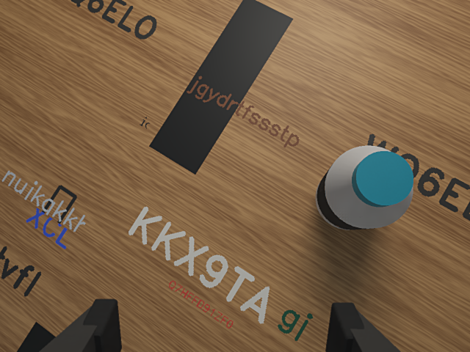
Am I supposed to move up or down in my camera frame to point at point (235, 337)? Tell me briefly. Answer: Needs to go down.
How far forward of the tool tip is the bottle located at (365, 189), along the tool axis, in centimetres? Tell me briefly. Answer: About 9.5 centimetres along the axis.
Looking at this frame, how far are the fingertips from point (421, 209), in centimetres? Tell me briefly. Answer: Looks like 24.9 centimetres.
